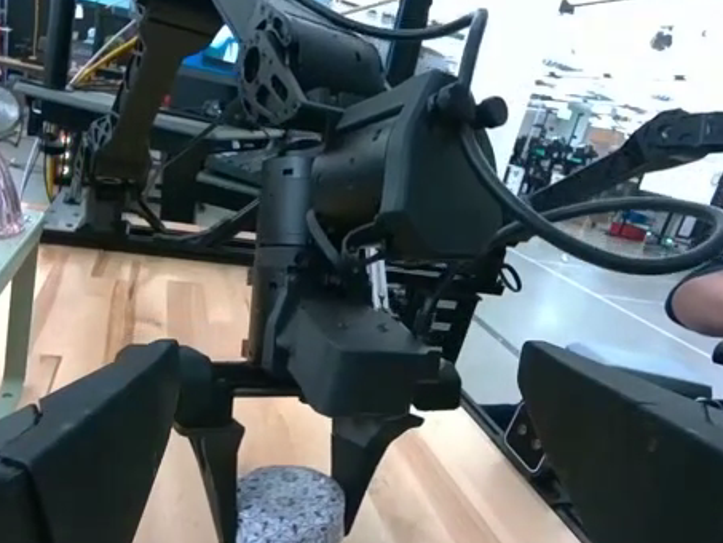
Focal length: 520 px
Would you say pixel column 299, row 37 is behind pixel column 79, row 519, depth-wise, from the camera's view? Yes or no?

yes

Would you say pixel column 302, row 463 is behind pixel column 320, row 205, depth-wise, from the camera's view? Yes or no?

yes

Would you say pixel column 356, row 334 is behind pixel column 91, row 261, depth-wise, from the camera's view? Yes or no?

no

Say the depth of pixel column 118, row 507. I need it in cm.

about 7.7 centimeters

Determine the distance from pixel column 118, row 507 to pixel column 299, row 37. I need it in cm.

about 24.1 centimeters

